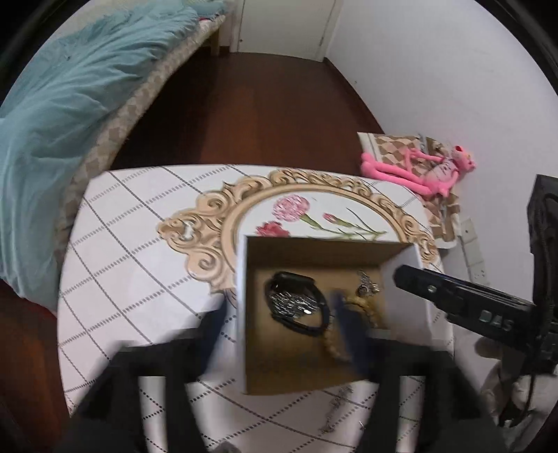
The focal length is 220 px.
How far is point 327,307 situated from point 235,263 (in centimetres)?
10.6

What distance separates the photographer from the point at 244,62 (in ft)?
4.426

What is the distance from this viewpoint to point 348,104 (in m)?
1.281

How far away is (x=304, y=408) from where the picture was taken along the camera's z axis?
0.170 meters

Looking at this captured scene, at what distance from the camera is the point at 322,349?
0.656 ft

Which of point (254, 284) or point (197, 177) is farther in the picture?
point (197, 177)

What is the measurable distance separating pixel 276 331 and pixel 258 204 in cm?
14.9

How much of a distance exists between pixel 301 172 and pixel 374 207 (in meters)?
0.119

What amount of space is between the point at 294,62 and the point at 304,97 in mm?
753

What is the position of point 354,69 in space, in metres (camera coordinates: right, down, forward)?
(0.567, -1.293, 1.203)

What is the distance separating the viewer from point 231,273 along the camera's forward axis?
0.716 feet

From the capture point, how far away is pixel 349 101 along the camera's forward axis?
1313mm

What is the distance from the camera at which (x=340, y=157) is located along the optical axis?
99.4 cm

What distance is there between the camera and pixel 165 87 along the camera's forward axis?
3.386ft

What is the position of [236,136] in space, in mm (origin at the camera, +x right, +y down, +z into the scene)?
(-209, -474, 916)

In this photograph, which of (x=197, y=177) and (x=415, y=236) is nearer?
(x=197, y=177)

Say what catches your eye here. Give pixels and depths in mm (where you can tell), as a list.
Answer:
- wooden bead bracelet (331, 344)
- white patterned table (139, 244): 208 mm
- black watch (296, 303): 207 mm
- silver chain (334, 408)
- open cardboard box (401, 318): 198 mm

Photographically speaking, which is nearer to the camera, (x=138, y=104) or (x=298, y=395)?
(x=298, y=395)
